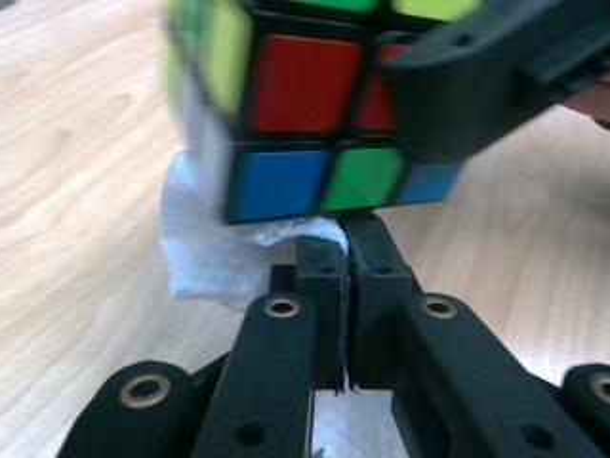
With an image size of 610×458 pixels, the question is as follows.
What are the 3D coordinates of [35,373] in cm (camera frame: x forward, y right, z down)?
(14.0, -9.3, 5.0)

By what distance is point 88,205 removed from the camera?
18.8cm

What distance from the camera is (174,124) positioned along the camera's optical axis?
0.752 ft

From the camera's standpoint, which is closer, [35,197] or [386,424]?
[386,424]

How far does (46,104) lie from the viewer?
23.0 centimetres

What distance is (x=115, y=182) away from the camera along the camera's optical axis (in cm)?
19.8

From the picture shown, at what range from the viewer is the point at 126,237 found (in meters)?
0.18

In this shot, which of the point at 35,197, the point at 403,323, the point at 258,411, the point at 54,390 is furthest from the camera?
the point at 35,197

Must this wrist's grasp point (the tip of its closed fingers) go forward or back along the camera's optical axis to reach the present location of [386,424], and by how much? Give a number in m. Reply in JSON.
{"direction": "forward", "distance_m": 0.028}

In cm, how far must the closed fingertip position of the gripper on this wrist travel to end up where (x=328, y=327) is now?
3.6

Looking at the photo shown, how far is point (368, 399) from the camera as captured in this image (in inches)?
5.77

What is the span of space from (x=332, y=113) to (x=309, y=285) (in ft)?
0.10

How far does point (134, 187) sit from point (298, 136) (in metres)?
0.15

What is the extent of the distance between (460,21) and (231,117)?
0.04 metres

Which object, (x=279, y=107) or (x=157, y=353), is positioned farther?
(x=157, y=353)

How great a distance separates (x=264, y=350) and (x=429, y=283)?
13.4 centimetres

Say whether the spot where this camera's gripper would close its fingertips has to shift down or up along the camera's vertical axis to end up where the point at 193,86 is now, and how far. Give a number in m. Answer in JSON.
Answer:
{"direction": "up", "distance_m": 0.035}

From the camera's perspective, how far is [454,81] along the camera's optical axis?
6.1cm

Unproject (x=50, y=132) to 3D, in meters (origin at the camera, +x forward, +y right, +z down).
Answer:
(0.216, -0.135, -0.051)

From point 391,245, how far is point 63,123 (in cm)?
20.9

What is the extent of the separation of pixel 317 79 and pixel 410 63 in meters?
0.01

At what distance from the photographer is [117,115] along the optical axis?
0.23 metres

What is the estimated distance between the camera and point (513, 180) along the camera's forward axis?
22.9cm

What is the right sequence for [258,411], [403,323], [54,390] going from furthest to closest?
[54,390] → [403,323] → [258,411]

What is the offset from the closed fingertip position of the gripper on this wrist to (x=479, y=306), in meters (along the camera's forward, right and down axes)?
(0.062, 0.066, 0.025)

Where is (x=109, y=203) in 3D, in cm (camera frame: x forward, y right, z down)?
(19.0, -9.1, -1.2)

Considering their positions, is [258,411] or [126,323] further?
[126,323]
